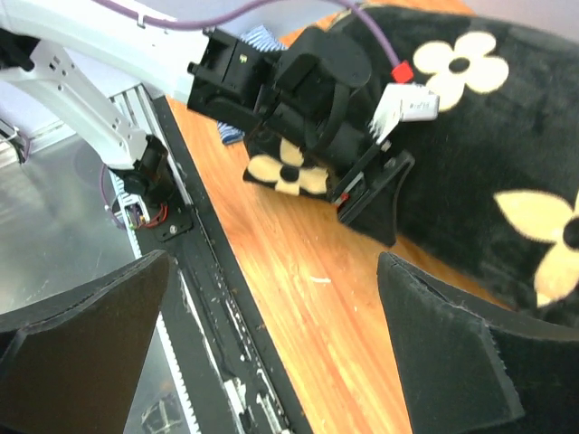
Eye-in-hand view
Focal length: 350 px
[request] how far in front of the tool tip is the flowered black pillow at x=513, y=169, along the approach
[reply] 178 mm.
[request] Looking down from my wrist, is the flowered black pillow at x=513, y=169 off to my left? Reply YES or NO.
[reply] NO.
